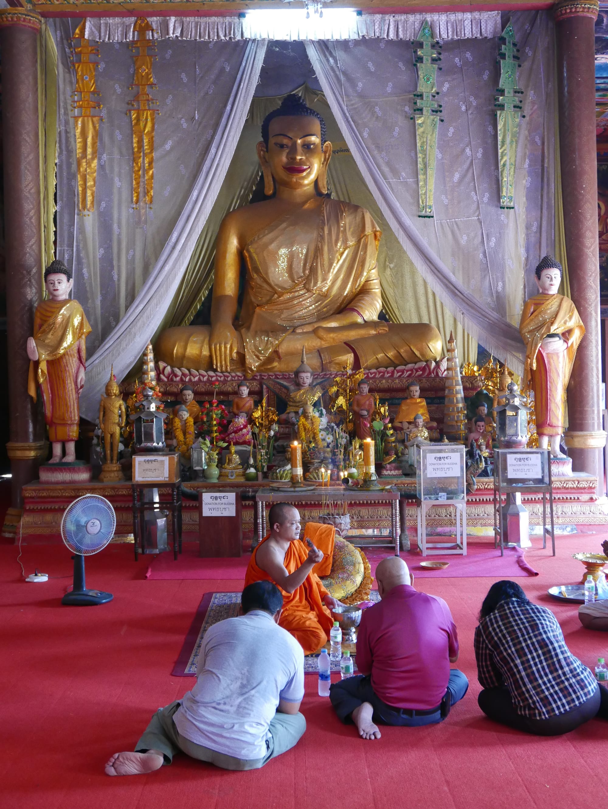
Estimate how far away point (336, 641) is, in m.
4.49
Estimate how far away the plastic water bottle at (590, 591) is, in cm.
543.8
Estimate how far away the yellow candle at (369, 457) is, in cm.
715.2
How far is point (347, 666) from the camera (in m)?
4.25
